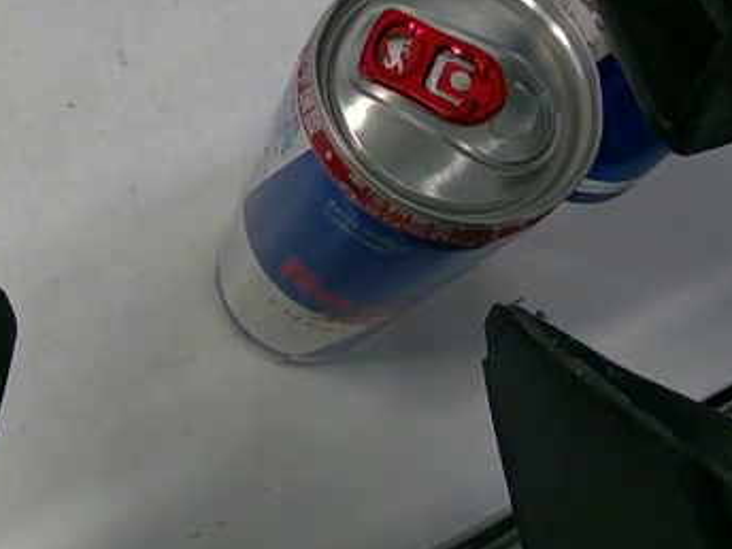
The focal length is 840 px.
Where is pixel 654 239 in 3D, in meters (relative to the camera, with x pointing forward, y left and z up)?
(0.303, -0.100, 0.013)

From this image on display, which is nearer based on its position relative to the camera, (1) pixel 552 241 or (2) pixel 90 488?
(2) pixel 90 488

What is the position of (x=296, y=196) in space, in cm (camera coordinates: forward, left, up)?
(16.3, 1.4, 1.5)

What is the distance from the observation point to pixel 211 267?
0.832 ft

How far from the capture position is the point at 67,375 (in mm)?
232

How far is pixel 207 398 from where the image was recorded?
24.2 cm

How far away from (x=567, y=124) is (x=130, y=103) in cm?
16.1

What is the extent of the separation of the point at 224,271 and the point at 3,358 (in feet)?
0.329

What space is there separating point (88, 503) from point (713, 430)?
17.9 centimetres

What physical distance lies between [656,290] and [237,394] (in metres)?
0.149

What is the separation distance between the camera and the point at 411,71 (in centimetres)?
13.8

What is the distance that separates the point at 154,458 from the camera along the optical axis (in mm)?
233

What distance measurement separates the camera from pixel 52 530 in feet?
0.723

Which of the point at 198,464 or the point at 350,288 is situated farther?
the point at 198,464

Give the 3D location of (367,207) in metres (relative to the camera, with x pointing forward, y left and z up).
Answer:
(0.145, 0.000, 0.012)

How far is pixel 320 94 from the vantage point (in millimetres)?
140

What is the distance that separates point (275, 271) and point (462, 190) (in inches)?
2.70

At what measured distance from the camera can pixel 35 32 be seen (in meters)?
0.257

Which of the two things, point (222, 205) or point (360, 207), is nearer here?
point (360, 207)

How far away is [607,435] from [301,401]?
16.0 cm

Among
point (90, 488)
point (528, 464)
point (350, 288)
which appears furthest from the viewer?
point (90, 488)

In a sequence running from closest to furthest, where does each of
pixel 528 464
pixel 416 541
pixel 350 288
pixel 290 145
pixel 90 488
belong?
1. pixel 528 464
2. pixel 290 145
3. pixel 350 288
4. pixel 90 488
5. pixel 416 541

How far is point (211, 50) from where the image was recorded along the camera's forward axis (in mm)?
273
